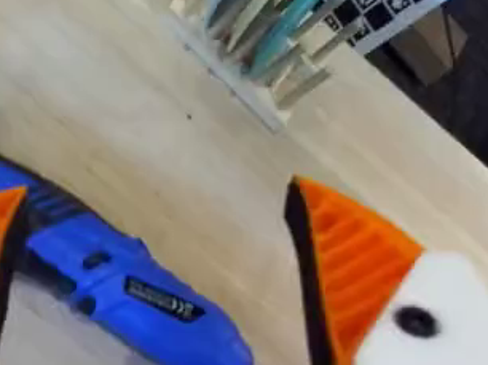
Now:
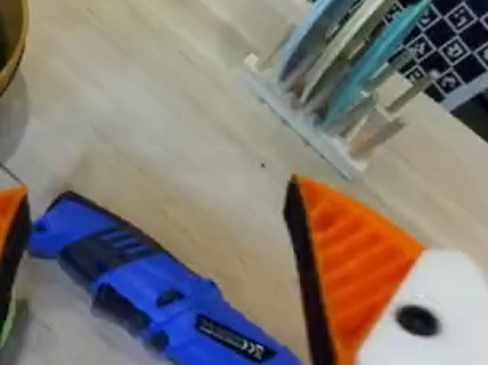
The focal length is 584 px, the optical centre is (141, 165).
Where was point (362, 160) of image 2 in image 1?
[286, 110]
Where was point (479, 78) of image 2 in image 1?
[386, 27]
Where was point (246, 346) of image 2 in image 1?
[175, 306]
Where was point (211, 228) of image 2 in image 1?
[137, 184]
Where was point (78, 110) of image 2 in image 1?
out of view
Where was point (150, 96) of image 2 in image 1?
[71, 42]
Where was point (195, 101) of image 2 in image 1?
[119, 48]
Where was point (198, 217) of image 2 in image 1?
[124, 172]
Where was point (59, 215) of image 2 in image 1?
out of view
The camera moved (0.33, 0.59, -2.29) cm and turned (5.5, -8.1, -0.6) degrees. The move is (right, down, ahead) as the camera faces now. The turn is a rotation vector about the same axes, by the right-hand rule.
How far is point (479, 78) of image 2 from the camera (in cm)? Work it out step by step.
Match in image 1: (386, 27)
Lens distortion: small
Corrected for the turn = (386, 27) rotated by (-5.5, 8.1, 0.6) degrees = (485, 80)
Disparity in x = 485 − 479 = 6 px, too small to triangulate
Depth by eye ≈ 129.8 cm
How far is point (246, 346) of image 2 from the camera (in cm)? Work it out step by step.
Match in image 1: (175, 306)
Lens distortion: small
Corrected for the turn = (175, 306) rotated by (-5.5, 8.1, 0.6) degrees = (260, 371)
Disparity in y = 371 − 346 = 25 px
Pixels from centre = 371 − 165 = 206 px
Depth = (focal length × move down − pixels from centre × move ahead) / disparity = (584 × 0.59 − 206 × (-2.29)) / 25 = (344.56 − (-471.74)) / 25 = 816.3 / 25 = 32.7 cm
